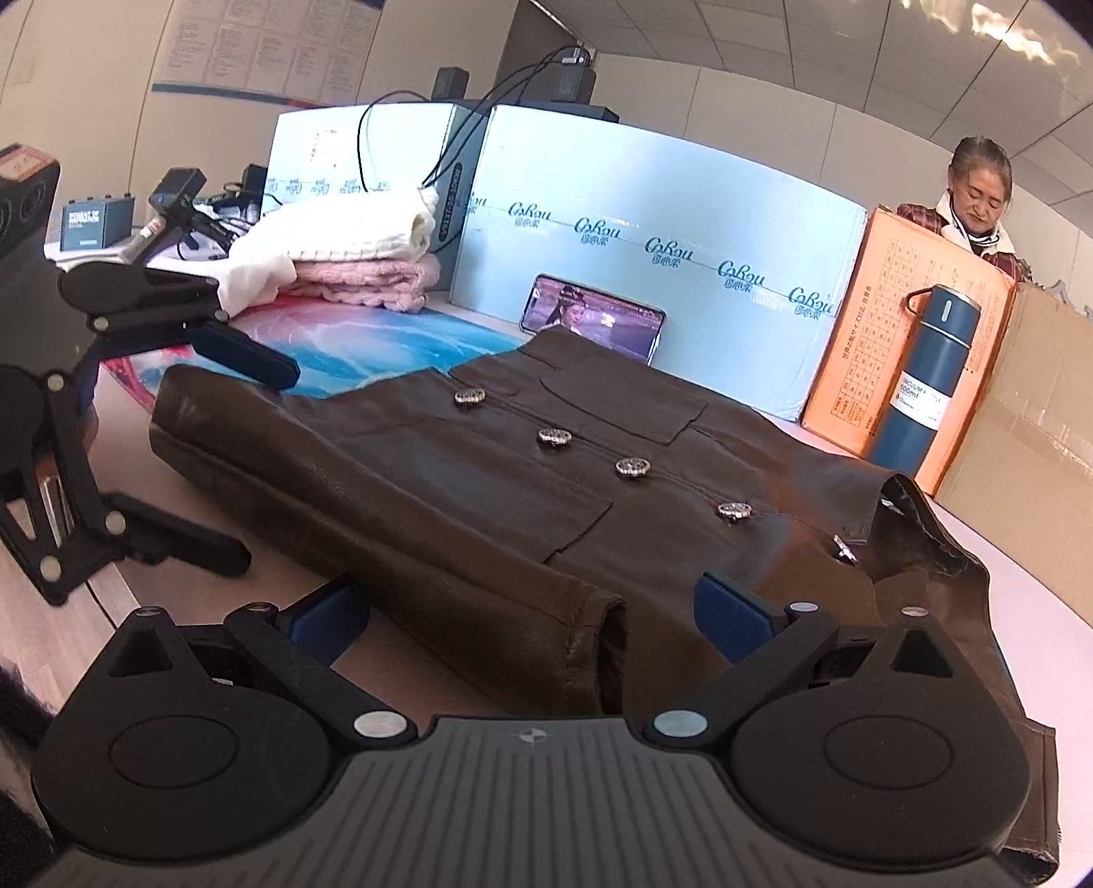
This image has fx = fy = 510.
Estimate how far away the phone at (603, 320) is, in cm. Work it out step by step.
Actual size ~ 16.5 cm
Endpoints: (527, 301), (660, 335)
Size in the image = sqrt((660 - 527)**2 + (335 - 301)**2) = 137 px
Depth = focal length * actual size / size in the image = 510 * 16.5 / 137 = 61.4 cm
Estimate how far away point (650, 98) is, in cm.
357.2
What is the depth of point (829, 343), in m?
0.515
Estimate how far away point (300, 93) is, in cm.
186.0
